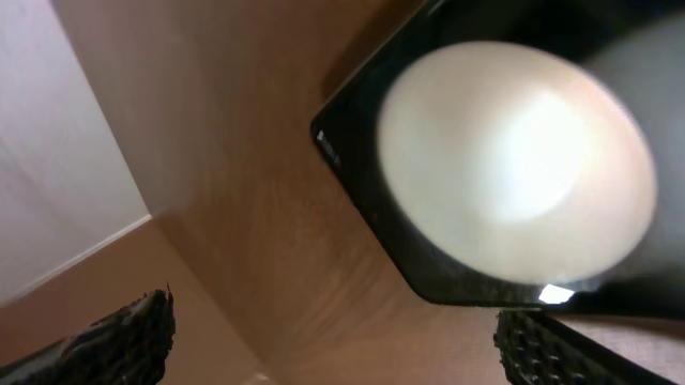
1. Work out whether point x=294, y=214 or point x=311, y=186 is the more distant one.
point x=294, y=214
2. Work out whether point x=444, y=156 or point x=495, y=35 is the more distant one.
point x=444, y=156
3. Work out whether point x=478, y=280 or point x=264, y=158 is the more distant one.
point x=264, y=158
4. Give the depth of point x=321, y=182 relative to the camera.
approx. 14.8 centimetres
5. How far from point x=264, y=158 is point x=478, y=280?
approx. 11.8 centimetres
